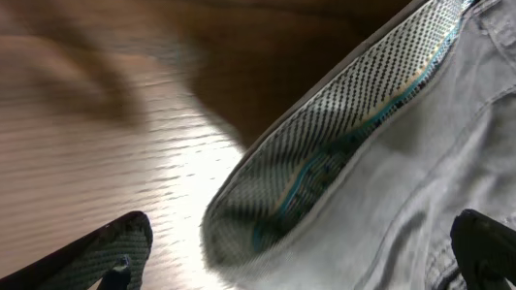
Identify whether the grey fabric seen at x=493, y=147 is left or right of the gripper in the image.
Right.
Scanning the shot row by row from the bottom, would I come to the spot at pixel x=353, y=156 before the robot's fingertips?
No.
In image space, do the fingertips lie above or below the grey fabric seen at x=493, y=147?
Below.
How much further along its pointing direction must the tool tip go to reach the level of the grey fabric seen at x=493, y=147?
2.5 in.
